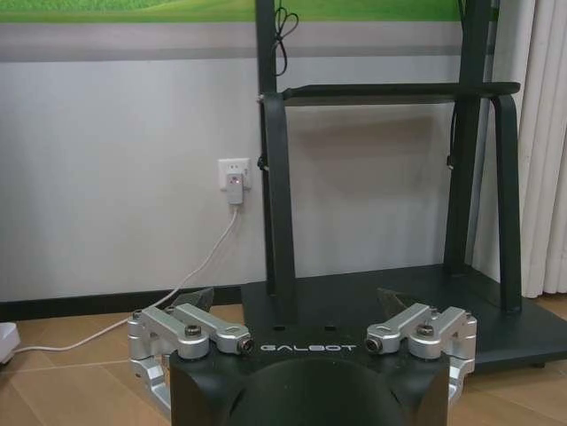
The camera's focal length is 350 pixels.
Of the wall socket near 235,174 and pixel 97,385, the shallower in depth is pixel 97,385.
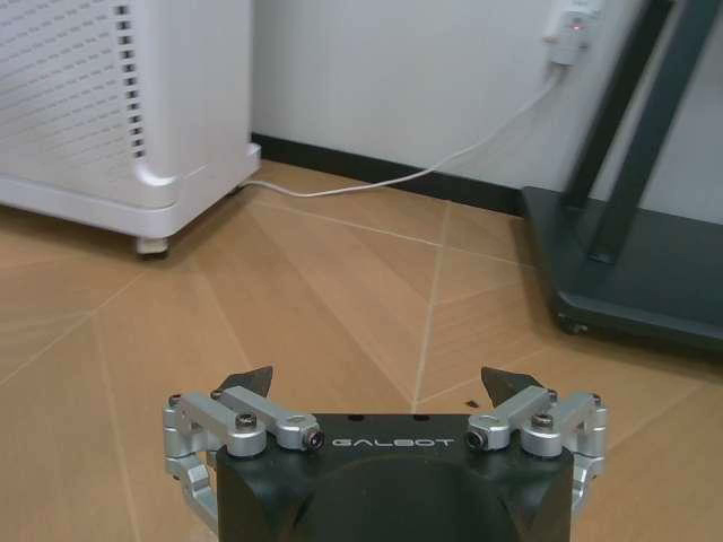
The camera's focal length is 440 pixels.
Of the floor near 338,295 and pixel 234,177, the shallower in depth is the floor near 338,295.
